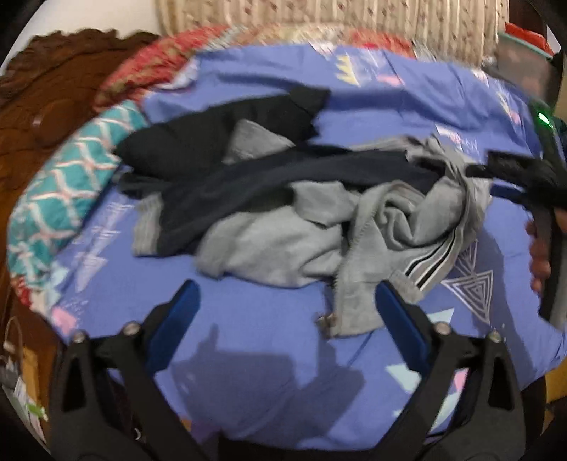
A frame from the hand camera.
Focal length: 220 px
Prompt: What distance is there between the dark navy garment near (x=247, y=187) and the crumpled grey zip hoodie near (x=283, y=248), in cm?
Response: It's about 8.4 cm.

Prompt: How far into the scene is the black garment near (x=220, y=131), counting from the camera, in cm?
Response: Maybe 39.5 cm.

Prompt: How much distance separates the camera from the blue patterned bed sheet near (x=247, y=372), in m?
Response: Maybe 0.173 m.

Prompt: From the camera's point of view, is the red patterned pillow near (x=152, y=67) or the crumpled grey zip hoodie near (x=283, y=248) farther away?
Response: The red patterned pillow, I'd say.

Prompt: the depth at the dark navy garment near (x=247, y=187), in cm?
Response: About 25.3 cm.

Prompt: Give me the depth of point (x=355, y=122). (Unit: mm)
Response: It's 439 mm away.

